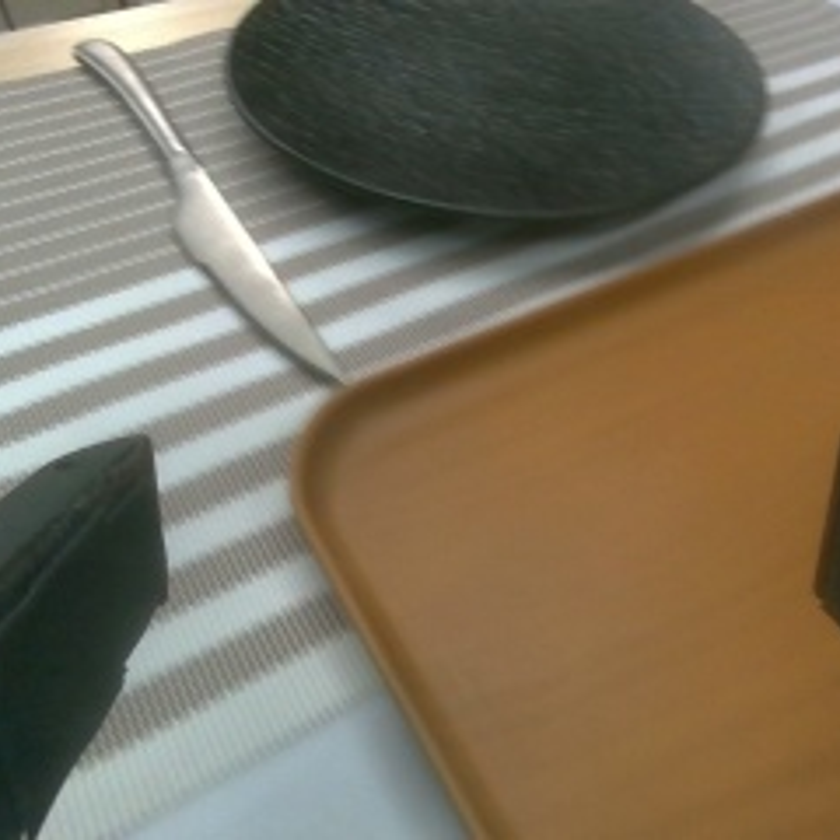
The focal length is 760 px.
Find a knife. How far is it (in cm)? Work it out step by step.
Position in the image: (218, 243)
Edges: (177, 235), (227, 201)
Span in the image = sqrt((227 - 177)^2 + (235 - 201)^2) = 60 px
True span: about 2.1 cm
Depth = focal length * true span / span in the image = 760 * 2.1 / 60 = 26.6 cm
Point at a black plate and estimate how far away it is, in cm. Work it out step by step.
Position in the image: (526, 110)
Edges: (239, 108), (764, 108)
Span in the image = 764 - 239 = 525 px
True span: about 19.3 cm
Depth = focal length * true span / span in the image = 760 * 19.3 / 525 = 27.9 cm
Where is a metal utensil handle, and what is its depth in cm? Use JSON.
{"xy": [103, 61], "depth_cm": 31.6}
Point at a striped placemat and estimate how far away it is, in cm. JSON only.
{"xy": [75, 341], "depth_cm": 22.3}
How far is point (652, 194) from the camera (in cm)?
25.1
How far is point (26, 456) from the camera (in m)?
0.20
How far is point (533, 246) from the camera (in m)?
0.26
